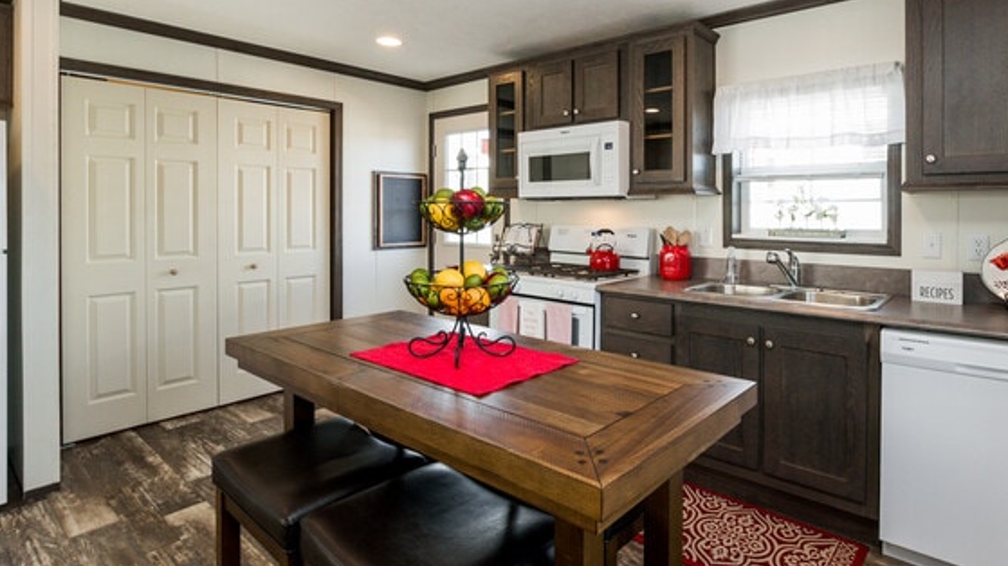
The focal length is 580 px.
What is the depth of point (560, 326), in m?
3.205
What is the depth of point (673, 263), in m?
3.320
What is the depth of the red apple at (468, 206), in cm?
158.0
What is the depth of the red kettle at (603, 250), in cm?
355.5
